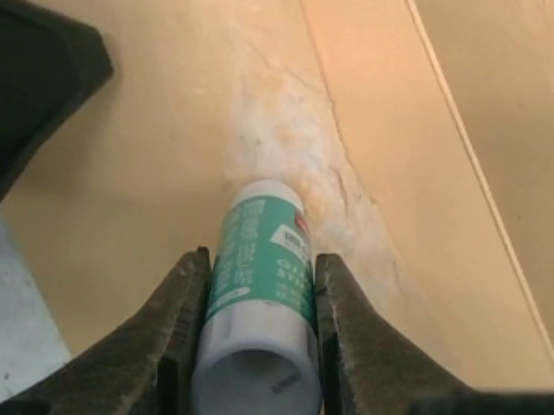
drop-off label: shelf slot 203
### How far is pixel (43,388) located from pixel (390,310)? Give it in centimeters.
10.9 cm

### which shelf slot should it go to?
slot 203

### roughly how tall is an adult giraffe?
an adult giraffe is about 4.5 to 5.5 metres tall.

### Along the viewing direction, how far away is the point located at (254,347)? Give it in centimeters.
10.7 cm

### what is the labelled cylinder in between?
it's between the two dark gripper fingers.

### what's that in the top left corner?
it's a black object with angled edges, only partly in view.

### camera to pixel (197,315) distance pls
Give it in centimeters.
11.6 cm

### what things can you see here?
a green and white tube, dark gripper fingers, a black object, a tan surface

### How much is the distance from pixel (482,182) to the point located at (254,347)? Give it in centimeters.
9.1 cm

